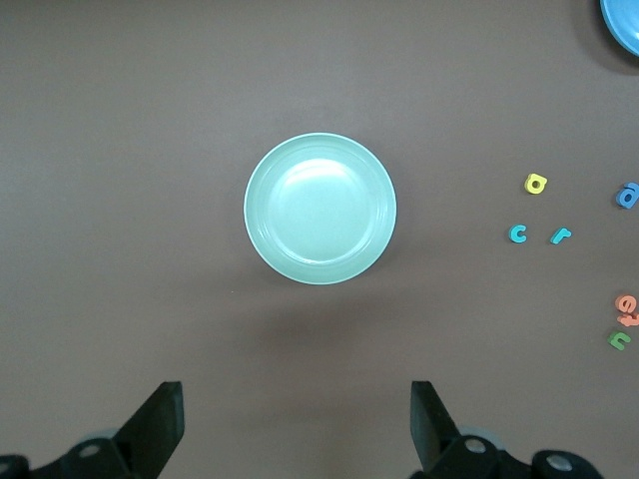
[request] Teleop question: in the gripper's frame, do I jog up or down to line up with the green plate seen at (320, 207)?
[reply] up
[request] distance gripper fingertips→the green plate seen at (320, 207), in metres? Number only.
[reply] 0.370
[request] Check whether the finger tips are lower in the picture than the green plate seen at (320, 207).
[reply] yes
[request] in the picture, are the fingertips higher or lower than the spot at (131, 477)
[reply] higher
